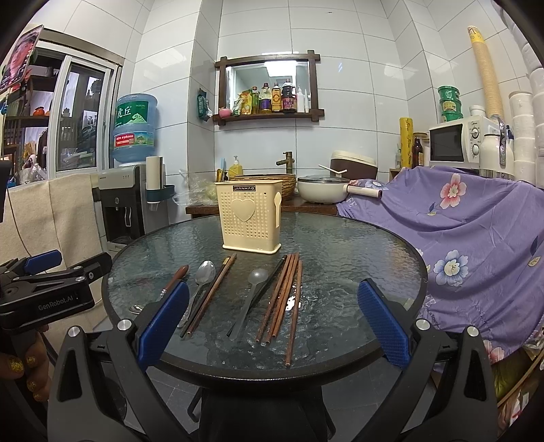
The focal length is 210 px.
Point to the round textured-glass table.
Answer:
[356,245]

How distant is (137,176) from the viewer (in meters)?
0.85

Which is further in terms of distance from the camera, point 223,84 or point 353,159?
point 223,84

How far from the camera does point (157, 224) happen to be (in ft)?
3.45

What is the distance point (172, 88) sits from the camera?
975 millimetres

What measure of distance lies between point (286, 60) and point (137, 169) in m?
1.25

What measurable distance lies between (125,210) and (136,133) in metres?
0.41

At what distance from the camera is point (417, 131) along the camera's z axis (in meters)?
1.11

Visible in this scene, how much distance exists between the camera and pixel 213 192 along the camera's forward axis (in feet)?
3.70

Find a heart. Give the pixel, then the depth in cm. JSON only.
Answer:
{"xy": [243, 209], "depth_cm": 44.7}

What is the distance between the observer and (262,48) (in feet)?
3.97

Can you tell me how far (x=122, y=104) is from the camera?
77.8 cm

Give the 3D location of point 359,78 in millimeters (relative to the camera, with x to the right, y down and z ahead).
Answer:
(644, -1037, 1191)

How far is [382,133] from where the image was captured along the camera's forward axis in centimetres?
127.5

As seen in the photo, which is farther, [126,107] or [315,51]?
[315,51]

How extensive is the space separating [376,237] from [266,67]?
4.676 ft

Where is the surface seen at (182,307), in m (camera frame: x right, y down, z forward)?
(-0.048, 0.047, 0.097)

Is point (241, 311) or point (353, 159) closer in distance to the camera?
point (241, 311)

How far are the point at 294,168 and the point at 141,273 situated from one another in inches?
48.39
